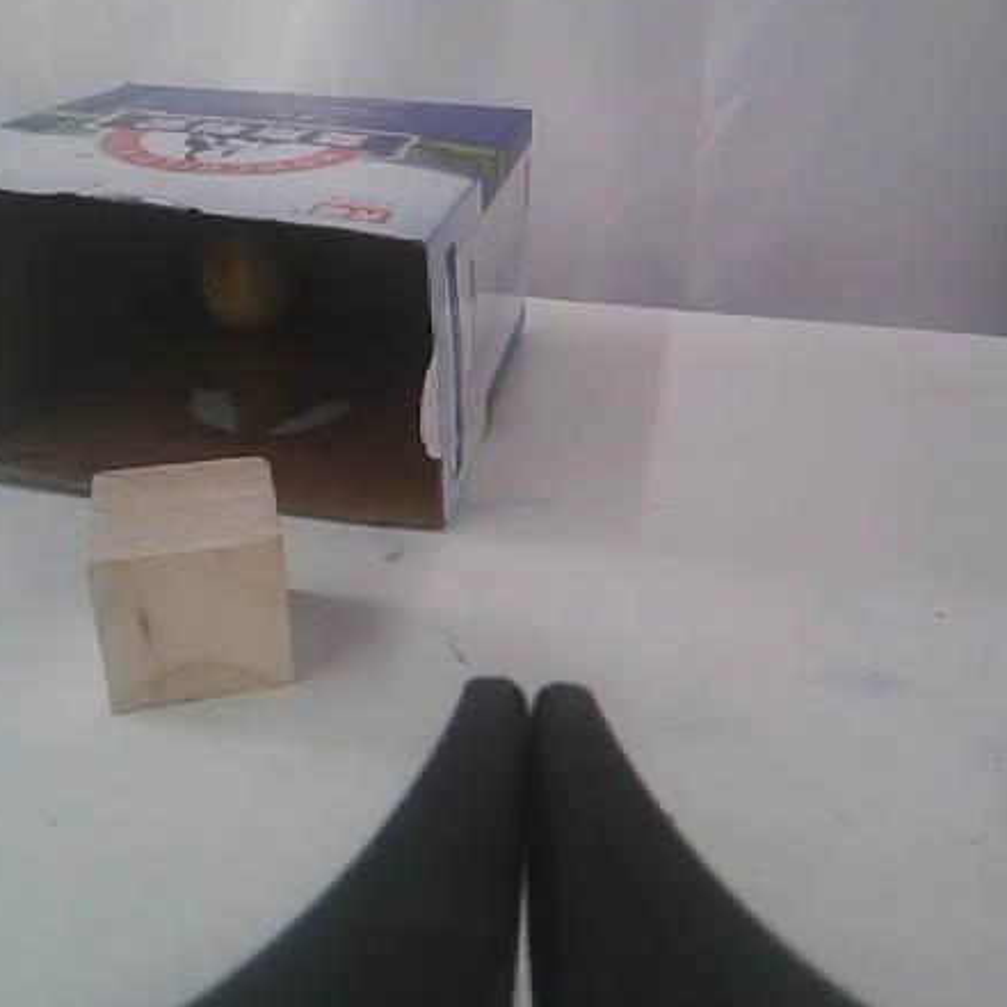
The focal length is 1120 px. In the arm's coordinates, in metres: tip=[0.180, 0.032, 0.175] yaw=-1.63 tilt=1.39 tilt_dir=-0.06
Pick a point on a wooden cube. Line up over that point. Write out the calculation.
Wooden cube: pixel (192, 583)
Where the gripper would land: below the image
Error right in the image: about -0.109 m
Error up in the image: about 0.212 m
Image right, in the arm's axes = (cos(yaw), sin(yaw)) = (cos(-1.63), sin(-1.63)) = (-0.059, -0.998)
Image up, in the arm's axes = (-sin(yaw), cos(yaw)) = (0.998, -0.059)
Move = error right * image right + error up * image up = -0.109 * (-0.059, -0.998) + 0.212 * (0.998, -0.059) = (0.218, 0.096) m
Target = tip + move = (0.180, 0.032) + (0.218, 0.096) = (0.398, 0.128) m
Distance to move = sqrt(0.218^2 + 0.096^2) = 0.238 m
Already lined up (within 0.02 m)? 0.238 >= 0.02, so no
